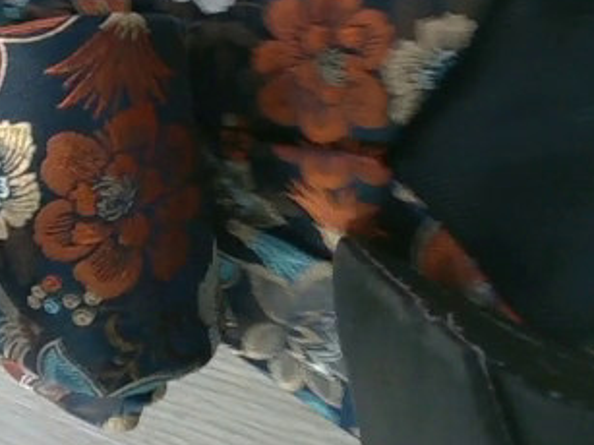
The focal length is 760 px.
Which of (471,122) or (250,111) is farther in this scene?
(250,111)

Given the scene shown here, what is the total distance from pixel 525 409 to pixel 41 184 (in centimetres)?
7.7

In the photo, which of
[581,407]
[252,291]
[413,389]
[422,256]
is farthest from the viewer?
[252,291]

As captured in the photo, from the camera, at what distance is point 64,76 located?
0.372 ft

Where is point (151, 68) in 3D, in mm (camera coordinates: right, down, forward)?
(-24, -25, 122)

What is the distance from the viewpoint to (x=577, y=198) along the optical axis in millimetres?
121

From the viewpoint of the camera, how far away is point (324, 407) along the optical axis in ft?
0.566

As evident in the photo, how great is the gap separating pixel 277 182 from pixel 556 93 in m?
0.054

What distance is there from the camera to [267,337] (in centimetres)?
16.8

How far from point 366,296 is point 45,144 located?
60mm

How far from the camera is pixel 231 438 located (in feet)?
0.678

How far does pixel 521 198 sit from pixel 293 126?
42mm

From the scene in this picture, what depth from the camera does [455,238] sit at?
5.31 inches

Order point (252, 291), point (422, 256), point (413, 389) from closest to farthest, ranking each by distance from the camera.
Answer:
point (413, 389) → point (422, 256) → point (252, 291)

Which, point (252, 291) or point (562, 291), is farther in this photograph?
point (252, 291)

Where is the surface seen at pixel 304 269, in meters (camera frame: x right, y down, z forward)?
(0.001, 0.009, 0.155)

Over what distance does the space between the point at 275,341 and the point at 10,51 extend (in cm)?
8.6

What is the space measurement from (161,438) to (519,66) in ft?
0.515

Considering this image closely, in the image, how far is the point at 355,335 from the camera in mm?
142

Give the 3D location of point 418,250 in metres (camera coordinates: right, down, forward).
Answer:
(0.021, 0.005, 0.138)

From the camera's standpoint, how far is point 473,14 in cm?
11.6

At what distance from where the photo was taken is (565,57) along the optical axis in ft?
0.374

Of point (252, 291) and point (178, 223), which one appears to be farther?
point (252, 291)
